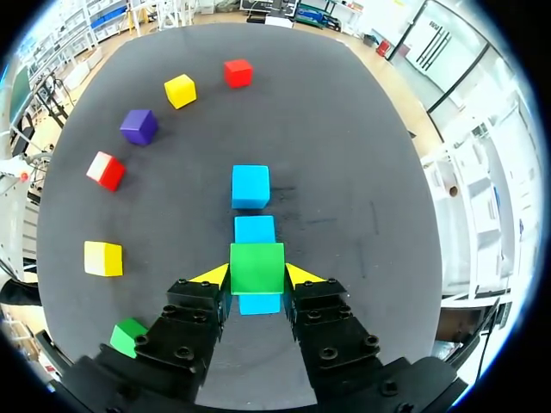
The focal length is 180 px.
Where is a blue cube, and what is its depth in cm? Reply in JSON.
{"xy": [250, 178], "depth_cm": 14.7}
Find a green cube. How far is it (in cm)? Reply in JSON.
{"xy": [256, 264], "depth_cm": 9.6}
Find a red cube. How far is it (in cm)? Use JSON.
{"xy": [238, 70], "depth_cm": 19.1}
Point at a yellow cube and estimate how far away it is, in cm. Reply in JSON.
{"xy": [181, 88], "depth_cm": 17.0}
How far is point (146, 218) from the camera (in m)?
0.15
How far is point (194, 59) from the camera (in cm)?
23.1
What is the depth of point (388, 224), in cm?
19.0
